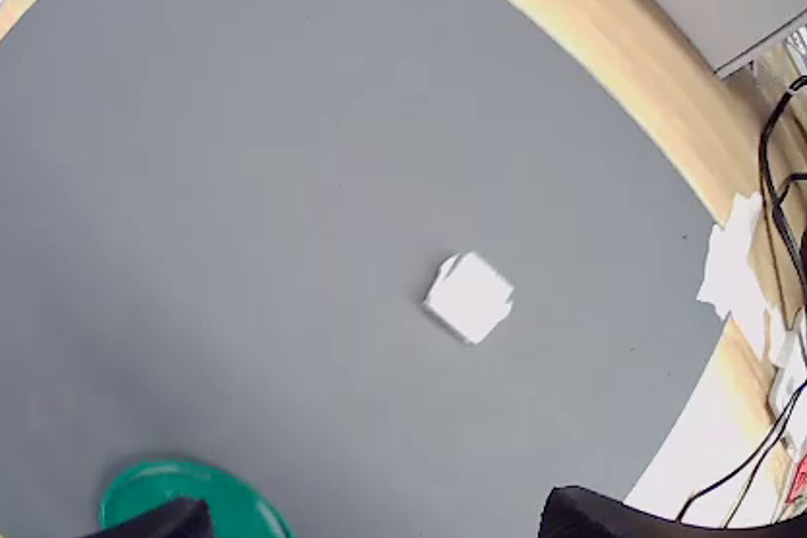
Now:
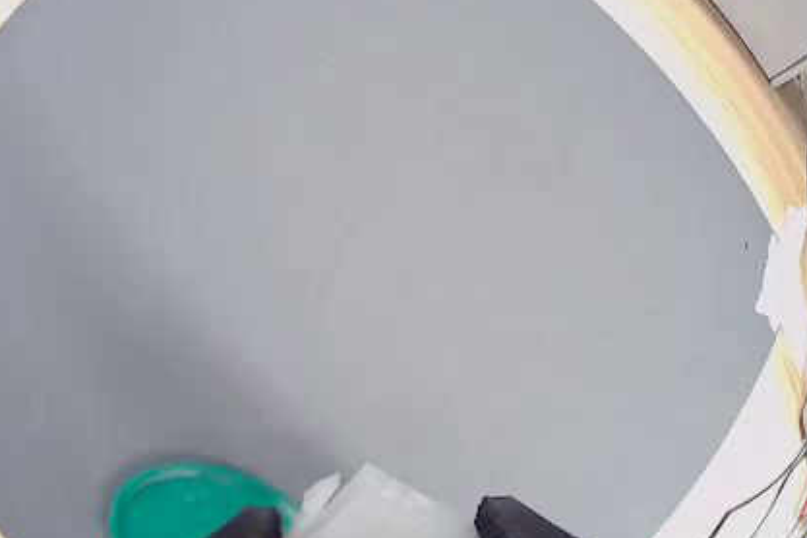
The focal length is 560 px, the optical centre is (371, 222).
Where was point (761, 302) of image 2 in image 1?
[703, 291]
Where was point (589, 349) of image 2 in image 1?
[525, 338]
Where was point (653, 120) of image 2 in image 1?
[584, 125]
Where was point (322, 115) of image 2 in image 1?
[273, 137]
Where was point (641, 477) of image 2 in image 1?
[590, 457]
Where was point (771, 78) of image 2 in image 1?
[717, 69]
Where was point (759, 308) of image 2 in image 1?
[702, 297]
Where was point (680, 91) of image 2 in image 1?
[614, 96]
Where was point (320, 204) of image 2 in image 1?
[274, 217]
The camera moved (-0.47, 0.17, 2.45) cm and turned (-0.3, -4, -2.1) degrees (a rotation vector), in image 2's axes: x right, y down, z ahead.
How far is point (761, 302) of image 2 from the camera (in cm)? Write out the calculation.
In image 1: (703, 291)
Lens distortion: too large to triangulate
Depth by eye ≈ 18.9 cm
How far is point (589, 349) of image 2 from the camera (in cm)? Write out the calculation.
In image 1: (525, 338)
Lens distortion: too large to triangulate
Depth by eye ≈ 17.6 cm
